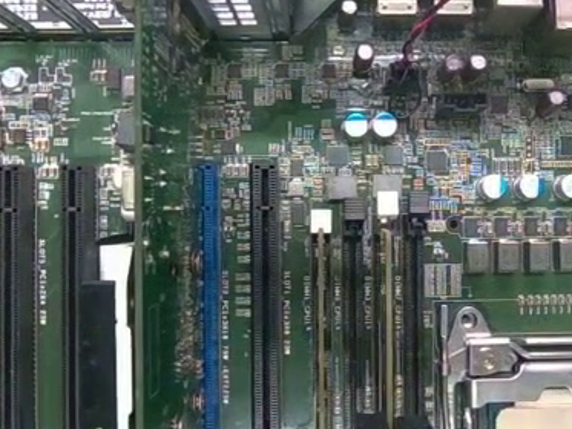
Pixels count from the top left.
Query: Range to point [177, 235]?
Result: 0.162 m
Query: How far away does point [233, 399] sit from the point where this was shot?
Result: 0.206 m
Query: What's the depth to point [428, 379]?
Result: 0.199 m
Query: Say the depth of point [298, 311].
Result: 0.204 m
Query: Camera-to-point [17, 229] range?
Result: 0.204 m
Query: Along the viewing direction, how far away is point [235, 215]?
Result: 0.206 m
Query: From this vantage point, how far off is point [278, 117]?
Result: 0.206 m
